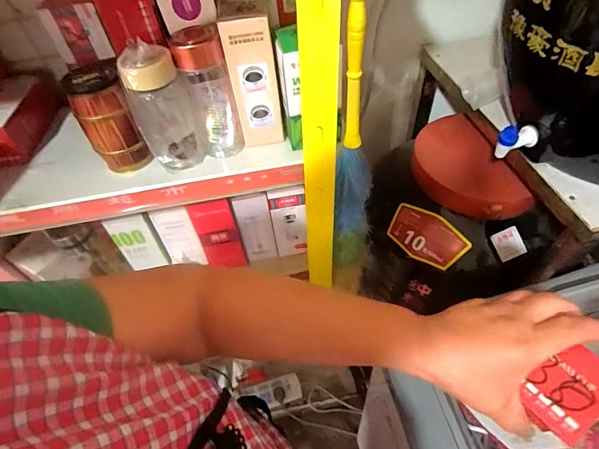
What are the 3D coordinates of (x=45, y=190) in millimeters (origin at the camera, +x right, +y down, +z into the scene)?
(-367, -49, 545)

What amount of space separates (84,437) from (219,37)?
0.43 meters

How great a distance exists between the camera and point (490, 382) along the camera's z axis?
10.71 inches

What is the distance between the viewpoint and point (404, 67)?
0.86m

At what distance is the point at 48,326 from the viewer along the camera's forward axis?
206mm

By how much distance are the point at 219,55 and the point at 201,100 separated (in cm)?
12.2

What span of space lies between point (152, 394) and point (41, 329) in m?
0.08

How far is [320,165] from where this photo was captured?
18.62 inches

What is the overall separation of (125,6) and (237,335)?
433 mm

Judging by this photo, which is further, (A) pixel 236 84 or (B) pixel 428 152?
(B) pixel 428 152

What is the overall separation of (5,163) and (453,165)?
74.5cm

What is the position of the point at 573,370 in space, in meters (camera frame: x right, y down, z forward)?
(0.204, 0.109, 0.282)

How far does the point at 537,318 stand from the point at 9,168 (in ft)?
2.33

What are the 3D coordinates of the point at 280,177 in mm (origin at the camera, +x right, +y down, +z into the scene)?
(-28, -70, 556)

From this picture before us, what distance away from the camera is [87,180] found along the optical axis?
561 mm

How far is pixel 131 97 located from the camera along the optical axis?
1.623 feet

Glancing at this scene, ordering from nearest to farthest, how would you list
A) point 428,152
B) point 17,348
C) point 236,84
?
point 17,348 < point 236,84 < point 428,152

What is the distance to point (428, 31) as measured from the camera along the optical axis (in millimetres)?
804

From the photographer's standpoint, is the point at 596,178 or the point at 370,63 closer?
the point at 596,178

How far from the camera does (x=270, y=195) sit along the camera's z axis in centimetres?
67.5

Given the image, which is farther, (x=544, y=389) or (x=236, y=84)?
(x=236, y=84)

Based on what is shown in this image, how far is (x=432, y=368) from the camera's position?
0.923ft

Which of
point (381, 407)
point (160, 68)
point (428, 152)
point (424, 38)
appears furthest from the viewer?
point (381, 407)
